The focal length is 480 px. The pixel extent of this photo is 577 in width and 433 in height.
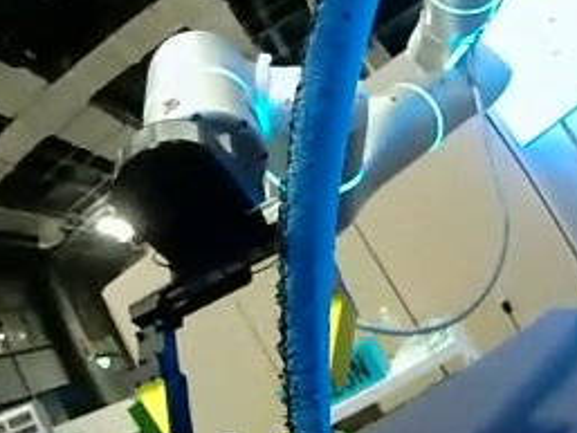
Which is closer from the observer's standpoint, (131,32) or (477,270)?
(477,270)

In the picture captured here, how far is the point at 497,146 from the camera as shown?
6.559ft

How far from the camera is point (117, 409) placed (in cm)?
705.6

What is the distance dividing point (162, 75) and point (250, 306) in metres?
2.085

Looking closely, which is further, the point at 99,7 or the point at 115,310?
the point at 99,7

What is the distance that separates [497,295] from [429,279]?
0.319 m

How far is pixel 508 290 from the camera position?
76.08 inches

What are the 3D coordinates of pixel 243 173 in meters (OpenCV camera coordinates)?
(-0.027, -0.026, 0.283)

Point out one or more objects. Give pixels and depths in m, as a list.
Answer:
- insole (324,223): 0.066 m

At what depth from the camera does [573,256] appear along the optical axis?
6.059 ft

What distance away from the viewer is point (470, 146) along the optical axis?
2055mm

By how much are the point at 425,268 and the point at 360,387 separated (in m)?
0.680

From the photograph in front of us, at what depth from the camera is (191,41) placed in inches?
16.81

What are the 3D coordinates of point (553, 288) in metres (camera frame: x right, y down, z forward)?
(1.176, 0.304, 1.860)

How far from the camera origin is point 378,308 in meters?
2.119

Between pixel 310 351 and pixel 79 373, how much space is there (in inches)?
332.37

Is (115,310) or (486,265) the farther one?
(115,310)

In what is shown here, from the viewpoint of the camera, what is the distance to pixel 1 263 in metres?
7.150
